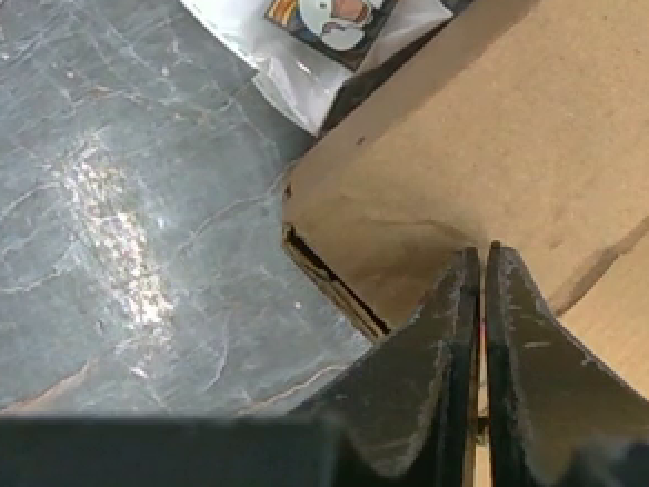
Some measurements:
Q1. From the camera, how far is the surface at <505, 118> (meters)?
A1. Around 0.145 meters

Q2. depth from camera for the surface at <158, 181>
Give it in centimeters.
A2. Around 23.1 centimeters

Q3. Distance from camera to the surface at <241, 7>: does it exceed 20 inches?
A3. No

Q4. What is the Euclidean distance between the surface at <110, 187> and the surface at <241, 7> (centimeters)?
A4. Around 5.6 centimeters

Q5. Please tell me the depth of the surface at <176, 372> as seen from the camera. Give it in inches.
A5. Around 9.4 inches

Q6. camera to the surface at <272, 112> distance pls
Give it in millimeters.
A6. Around 229 millimeters

